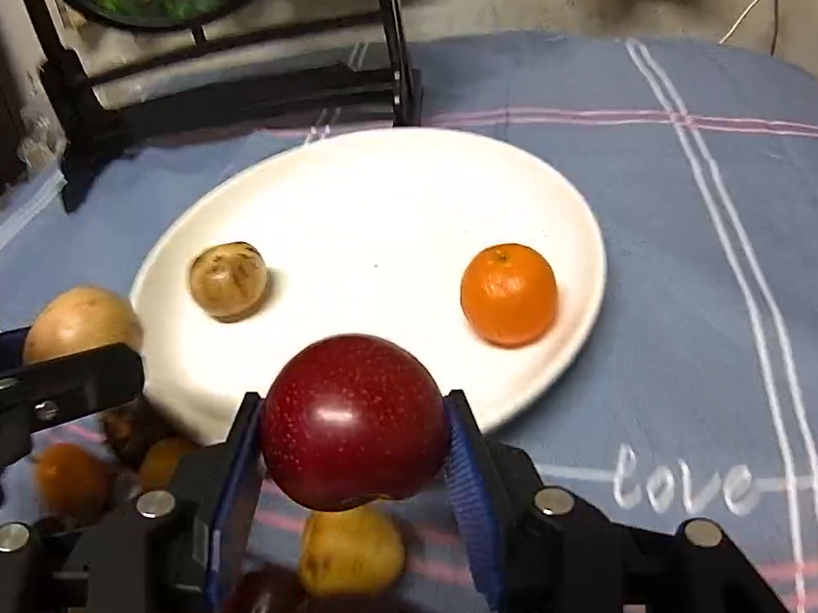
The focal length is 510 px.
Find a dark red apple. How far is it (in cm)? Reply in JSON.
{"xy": [353, 414], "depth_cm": 9.6}
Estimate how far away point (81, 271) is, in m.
0.358
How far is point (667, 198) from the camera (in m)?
0.274
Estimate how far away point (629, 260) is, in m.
0.251
